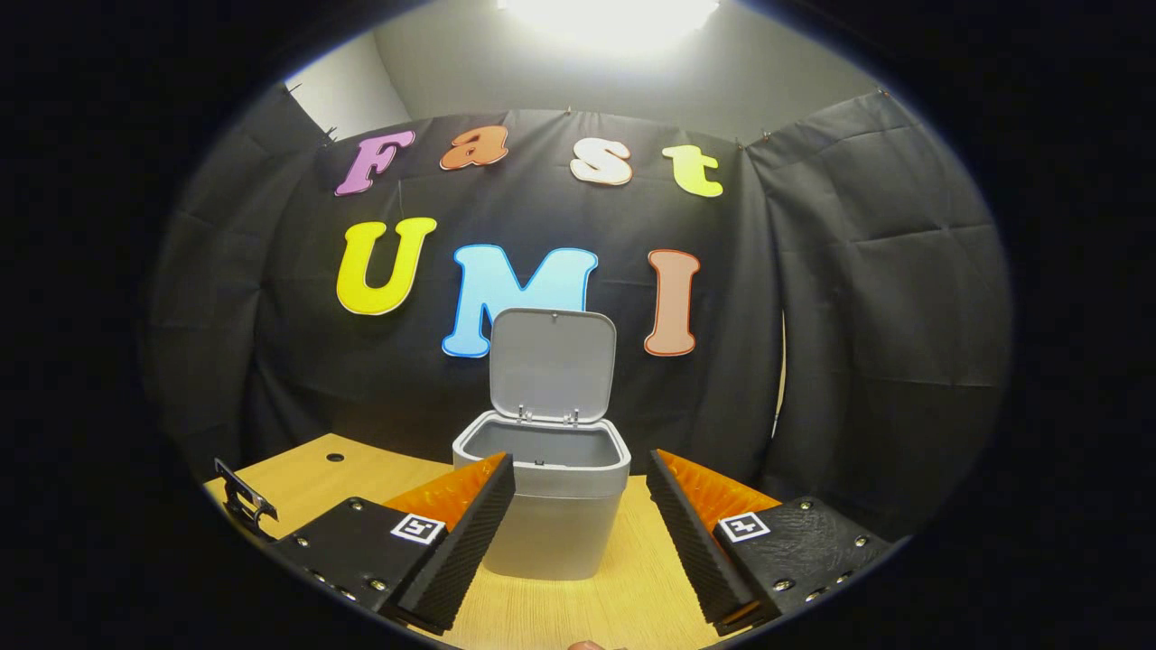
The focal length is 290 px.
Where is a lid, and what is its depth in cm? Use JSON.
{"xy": [552, 344], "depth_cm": 44.8}
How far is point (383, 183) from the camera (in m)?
0.637
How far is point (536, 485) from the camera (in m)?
0.267
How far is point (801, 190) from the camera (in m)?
0.590
